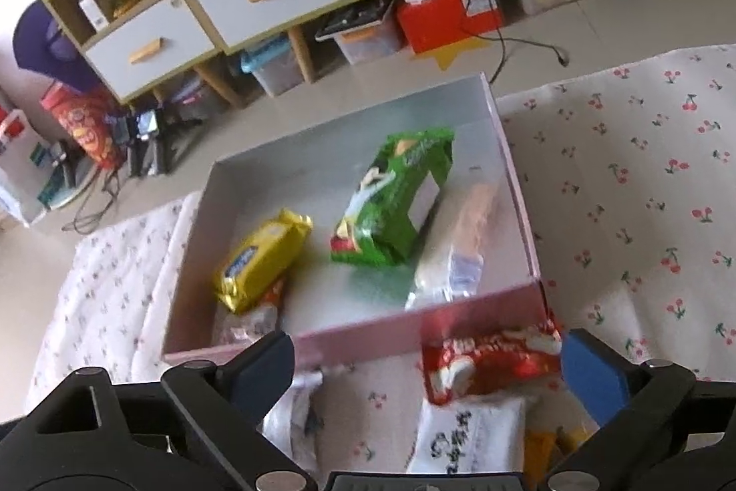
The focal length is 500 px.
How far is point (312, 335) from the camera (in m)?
0.268
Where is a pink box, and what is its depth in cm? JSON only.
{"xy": [314, 183], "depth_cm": 42.0}
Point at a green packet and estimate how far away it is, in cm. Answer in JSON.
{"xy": [381, 225], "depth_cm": 30.0}
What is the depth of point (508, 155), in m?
0.306
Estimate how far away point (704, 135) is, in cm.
31.7
